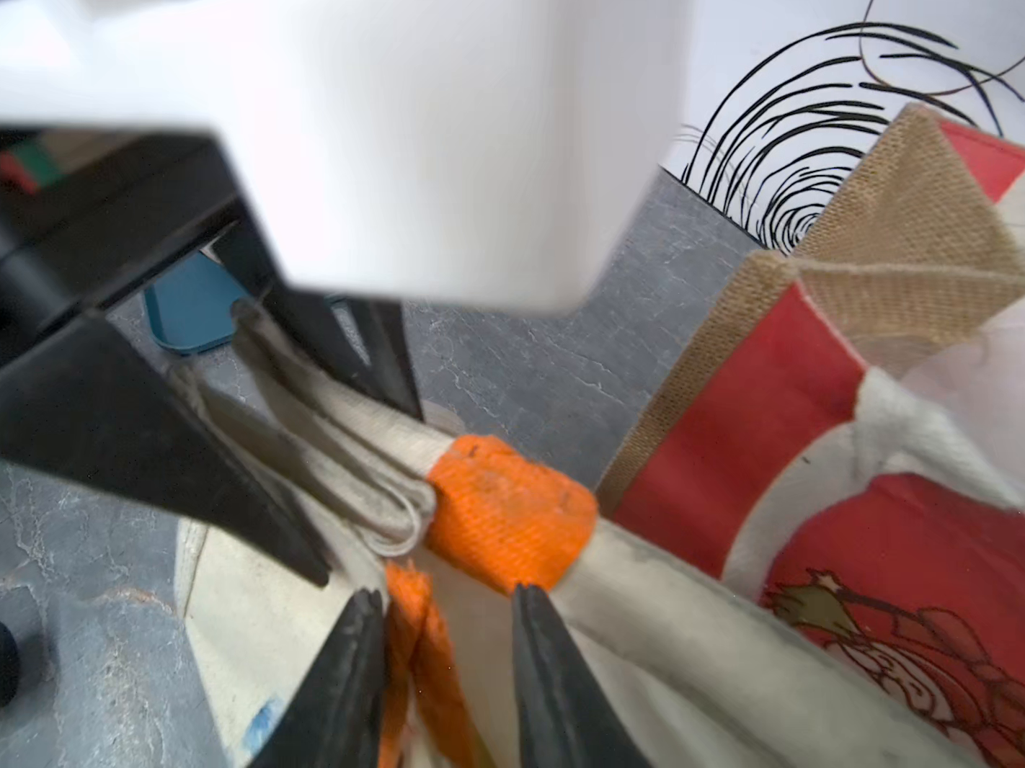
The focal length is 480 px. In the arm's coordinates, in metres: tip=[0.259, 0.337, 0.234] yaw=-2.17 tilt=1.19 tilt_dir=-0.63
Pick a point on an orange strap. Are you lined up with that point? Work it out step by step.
Orange strap: pixel (413, 643)
Going straight down, the gripper lands at: (452, 609)
Error right in the image ≈ -0.007 m
Error up in the image ≈ -0.006 m
Image right, in the arm's axes = (cos(yaw), sin(yaw)) = (cos(-2.17), sin(-2.17)) = (-0.564, -0.826)
Image up, in the arm's axes = (-sin(yaw), cos(yaw)) = (0.826, -0.564)
Move = error right × image right + error up × image up = -0.007 × (-0.564, -0.826) + (-0.006) × (0.826, -0.564) = (-0.001, 0.009) m
Target = tip + move = (0.259, 0.337) + (-0.001, 0.009) = (0.258, 0.346) m
Length of the move = √((-0.001)² + 0.009²) = 0.009 m
Lined up (within 0.02 m)? 0.009 < 0.02, so yes
